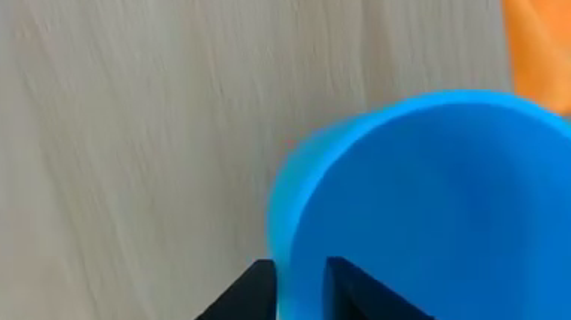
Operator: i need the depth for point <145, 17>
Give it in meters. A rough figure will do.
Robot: 0.19 meters.
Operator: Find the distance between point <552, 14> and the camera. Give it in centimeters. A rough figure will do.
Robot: 34 centimeters.
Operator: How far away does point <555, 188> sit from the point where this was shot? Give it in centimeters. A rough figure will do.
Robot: 14 centimeters.
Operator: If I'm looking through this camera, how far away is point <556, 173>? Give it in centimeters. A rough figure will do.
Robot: 14 centimeters.
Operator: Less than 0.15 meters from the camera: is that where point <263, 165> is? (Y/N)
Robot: N.
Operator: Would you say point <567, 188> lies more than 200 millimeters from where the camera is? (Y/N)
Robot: N.
